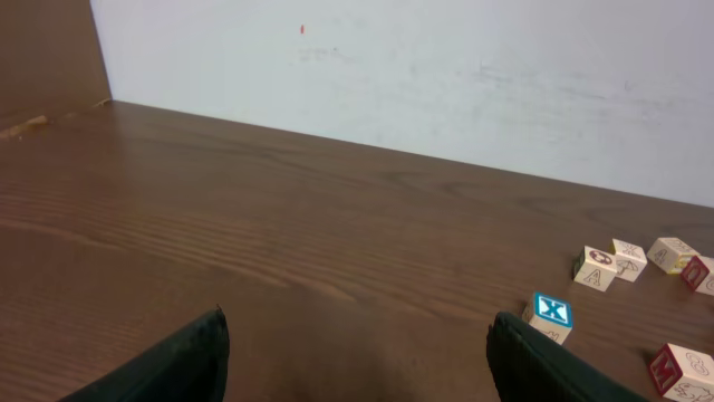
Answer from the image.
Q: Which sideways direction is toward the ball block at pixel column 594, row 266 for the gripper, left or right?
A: right
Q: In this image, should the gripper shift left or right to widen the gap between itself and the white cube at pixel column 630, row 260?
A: left
